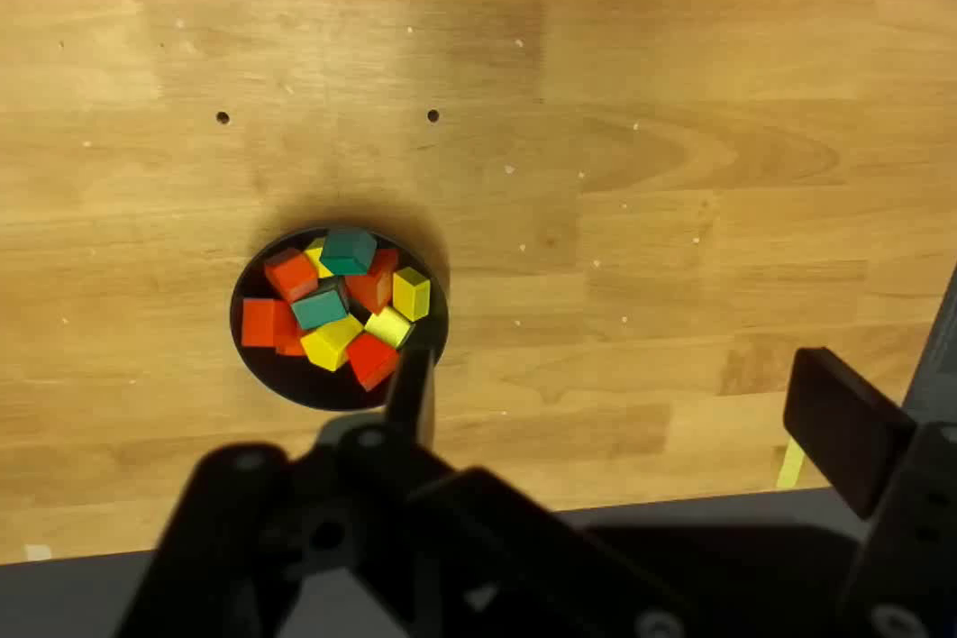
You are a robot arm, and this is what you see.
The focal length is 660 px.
[INFO] the deep teal cube located at (350, 244) measured width (m): 0.04
[INFO] the partly hidden yellow cube located at (326, 343) depth from viewpoint (m): 0.56
[INFO] sensor-to-plain yellow cube located at (410, 283) distance (m): 0.54
[INFO] depth at the black bowl (m): 0.58
[INFO] 3D distance between the partly hidden yellow cube located at (326, 343) and the deep teal cube located at (350, 244) (m): 0.09
